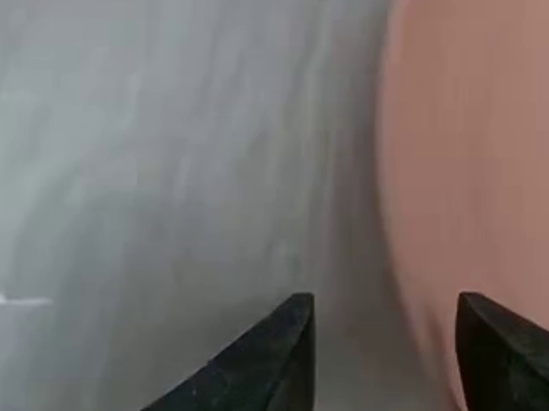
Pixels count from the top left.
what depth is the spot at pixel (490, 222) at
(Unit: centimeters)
roughly 12.2 cm
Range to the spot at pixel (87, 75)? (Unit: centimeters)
roughly 10.5 cm
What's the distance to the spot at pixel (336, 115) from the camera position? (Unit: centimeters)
roughly 11.9 cm
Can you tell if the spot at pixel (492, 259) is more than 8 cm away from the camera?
yes
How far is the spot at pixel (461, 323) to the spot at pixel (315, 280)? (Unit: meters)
roughly 0.030 m
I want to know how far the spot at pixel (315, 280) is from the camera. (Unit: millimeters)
roughly 113 mm
